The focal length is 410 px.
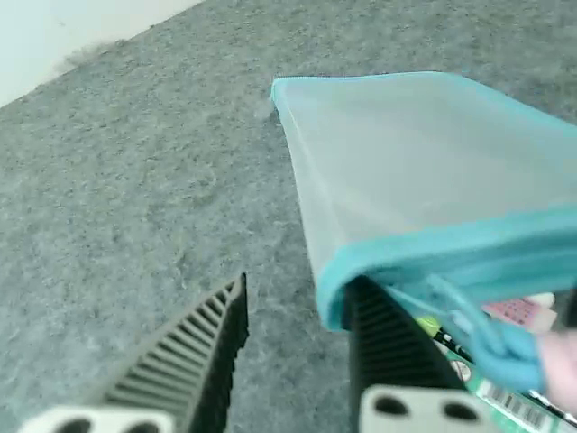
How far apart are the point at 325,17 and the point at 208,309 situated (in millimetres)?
265

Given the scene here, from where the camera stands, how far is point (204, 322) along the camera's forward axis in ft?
0.341

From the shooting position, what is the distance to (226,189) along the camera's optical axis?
25.1cm

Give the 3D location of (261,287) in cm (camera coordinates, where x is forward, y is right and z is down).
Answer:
(21.7, -1.4, 3.6)

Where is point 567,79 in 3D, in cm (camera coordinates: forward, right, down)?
(23.3, 16.0, -8.1)

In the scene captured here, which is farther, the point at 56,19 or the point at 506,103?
the point at 56,19

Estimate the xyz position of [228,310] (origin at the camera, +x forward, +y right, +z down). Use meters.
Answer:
(0.110, -0.016, 0.024)

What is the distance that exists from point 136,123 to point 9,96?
14.0 cm

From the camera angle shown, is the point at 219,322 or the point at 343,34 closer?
the point at 219,322

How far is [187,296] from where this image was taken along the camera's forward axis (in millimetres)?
225

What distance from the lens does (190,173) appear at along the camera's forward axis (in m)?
0.263

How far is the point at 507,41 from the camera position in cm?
25.5

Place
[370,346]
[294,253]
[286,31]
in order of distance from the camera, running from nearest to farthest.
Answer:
[370,346] < [294,253] < [286,31]

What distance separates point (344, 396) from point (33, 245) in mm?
217

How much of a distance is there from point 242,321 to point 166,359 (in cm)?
3.4

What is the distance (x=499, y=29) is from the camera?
0.261 metres

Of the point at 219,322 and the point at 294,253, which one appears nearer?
the point at 219,322

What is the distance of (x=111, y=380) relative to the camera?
0.274 ft

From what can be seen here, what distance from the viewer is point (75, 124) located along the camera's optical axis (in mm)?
315

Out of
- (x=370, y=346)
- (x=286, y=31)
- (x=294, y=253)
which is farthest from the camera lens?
(x=286, y=31)

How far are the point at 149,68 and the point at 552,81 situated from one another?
281mm

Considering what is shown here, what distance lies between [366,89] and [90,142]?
201mm

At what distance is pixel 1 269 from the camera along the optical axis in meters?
0.263
